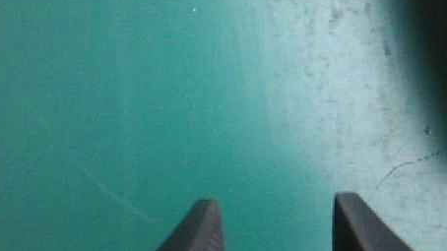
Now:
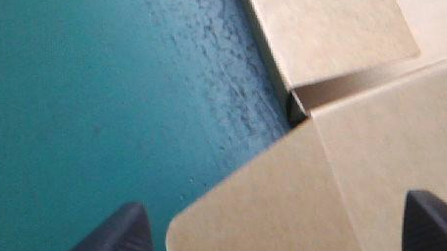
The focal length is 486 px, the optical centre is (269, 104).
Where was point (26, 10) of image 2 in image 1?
out of view
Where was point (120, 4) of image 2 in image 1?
out of view
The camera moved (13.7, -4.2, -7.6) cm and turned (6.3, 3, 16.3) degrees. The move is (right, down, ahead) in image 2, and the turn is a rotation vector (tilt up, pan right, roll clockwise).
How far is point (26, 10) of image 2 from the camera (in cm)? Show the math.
Same point in image 1: out of view, so can't triangulate
Estimated depth ≈ 38.0 cm
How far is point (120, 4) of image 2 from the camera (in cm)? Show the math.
Same point in image 1: out of view, so can't triangulate
Estimated depth ≈ 37.6 cm
